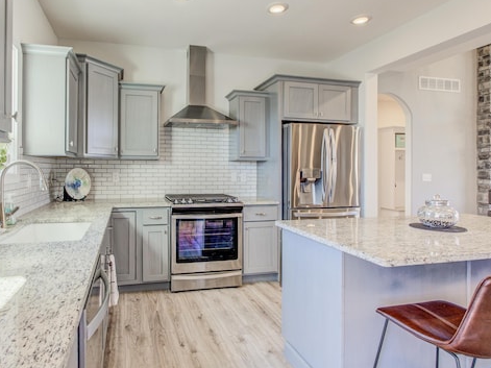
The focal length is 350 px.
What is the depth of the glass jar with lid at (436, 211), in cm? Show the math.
Edge pixels: (417, 214), (459, 214)
Real span ≈ 26.3 cm
Span in pixels = 459 − 417 = 42 px
Distance from the camera = focal length × real span ÷ span in pixels = 350 × 26.3 ÷ 42 = 219.2 cm
